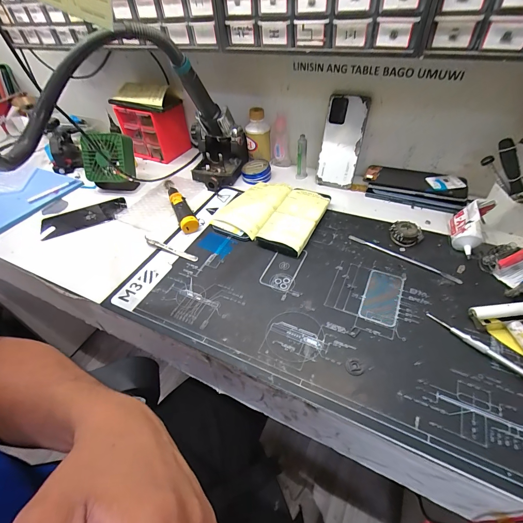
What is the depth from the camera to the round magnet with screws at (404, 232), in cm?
47.1
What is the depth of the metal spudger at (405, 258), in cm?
45.1
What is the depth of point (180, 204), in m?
0.55
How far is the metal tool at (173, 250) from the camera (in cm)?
49.0
